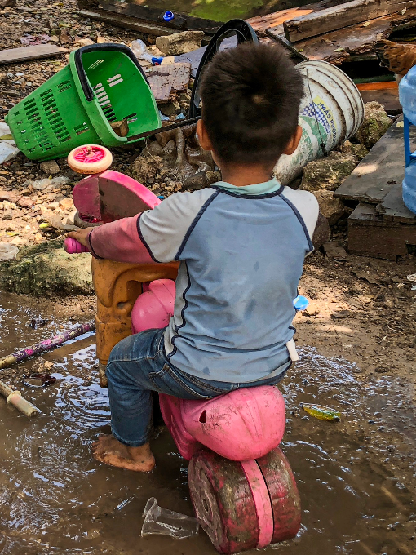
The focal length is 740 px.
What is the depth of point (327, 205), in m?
4.621
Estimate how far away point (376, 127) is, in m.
5.699
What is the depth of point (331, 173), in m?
4.977
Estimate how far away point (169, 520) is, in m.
2.580
